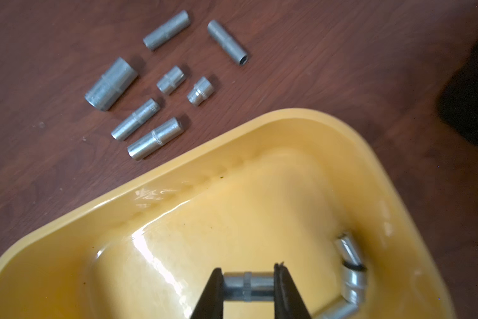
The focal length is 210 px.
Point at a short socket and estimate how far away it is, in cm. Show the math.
Location: (117, 78)
Edge pixels: (93, 106), (129, 65)
Span in pixels = sqrt((129 - 93)^2 + (106 - 65)^2) = 55 px
Real span: about 4.4 cm
Distance from the camera = focal length * real span / span in pixels = 210 * 4.4 / 55 = 16.8 cm
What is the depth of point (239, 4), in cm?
20.2
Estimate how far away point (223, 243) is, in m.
0.175
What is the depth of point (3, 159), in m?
0.190
